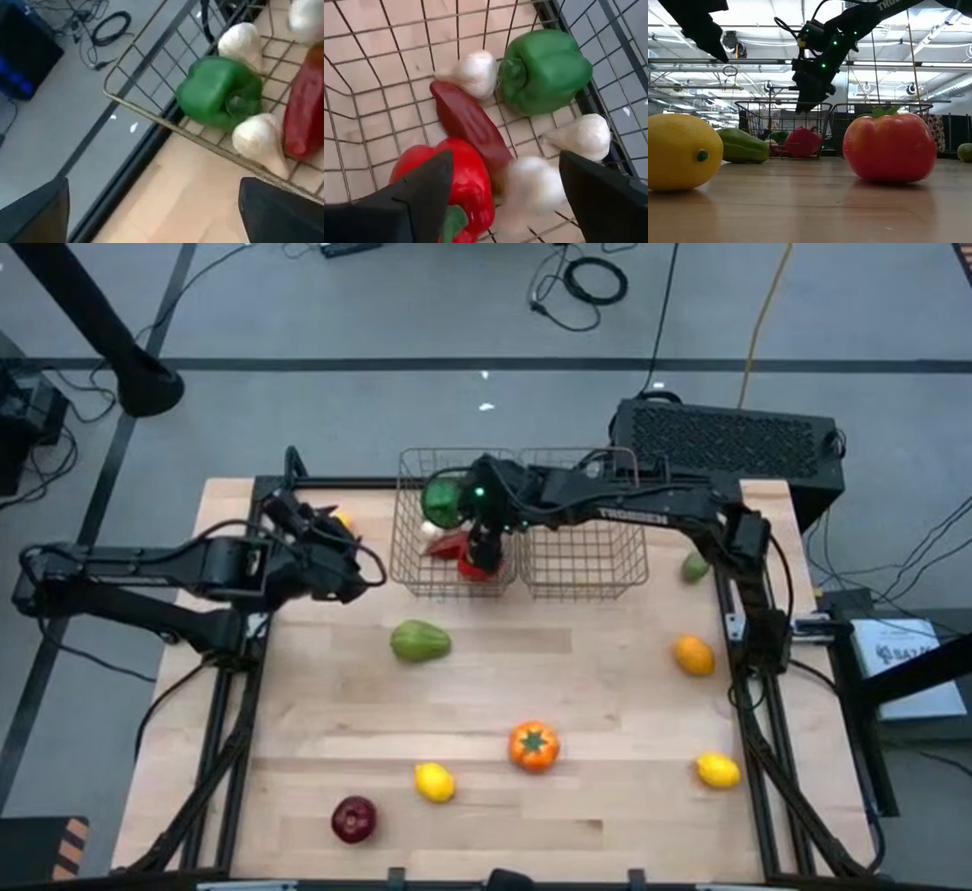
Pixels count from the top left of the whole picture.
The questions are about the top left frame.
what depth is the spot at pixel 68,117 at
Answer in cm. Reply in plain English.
The range from the camera to the spot at pixel 68,117 is 198.5 centimetres.

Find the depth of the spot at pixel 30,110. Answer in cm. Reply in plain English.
The estimated depth of the spot at pixel 30,110 from the camera is 224.6 centimetres.

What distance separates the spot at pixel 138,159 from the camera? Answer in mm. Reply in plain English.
The camera sees the spot at pixel 138,159 at a depth of 417 millimetres.

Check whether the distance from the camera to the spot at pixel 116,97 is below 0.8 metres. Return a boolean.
True

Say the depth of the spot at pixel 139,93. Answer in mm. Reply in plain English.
The spot at pixel 139,93 has a depth from the camera of 1773 millimetres.

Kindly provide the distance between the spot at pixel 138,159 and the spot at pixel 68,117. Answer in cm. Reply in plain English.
A straight line from the spot at pixel 138,159 to the spot at pixel 68,117 would be 165.7 centimetres long.

